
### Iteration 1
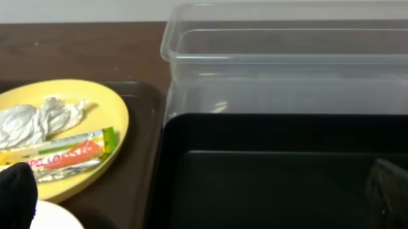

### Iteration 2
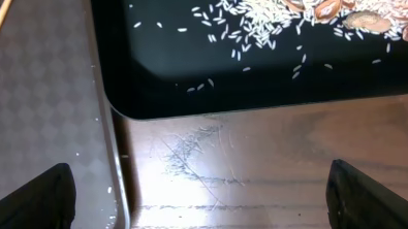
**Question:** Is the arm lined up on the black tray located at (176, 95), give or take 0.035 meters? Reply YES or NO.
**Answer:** NO

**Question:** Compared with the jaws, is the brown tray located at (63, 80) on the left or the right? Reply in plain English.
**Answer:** The side of the gripper that the brown tray located at (63, 80) is on is the left.

